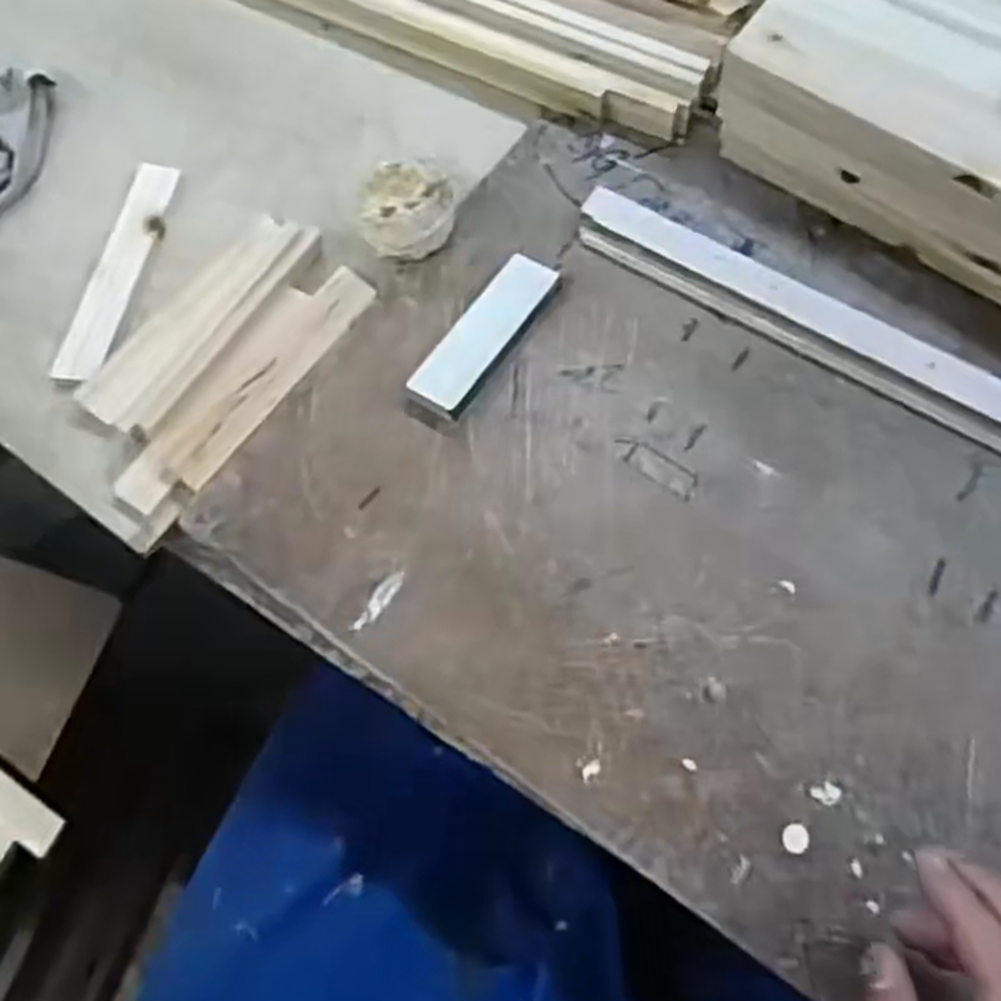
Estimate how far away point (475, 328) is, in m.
0.530
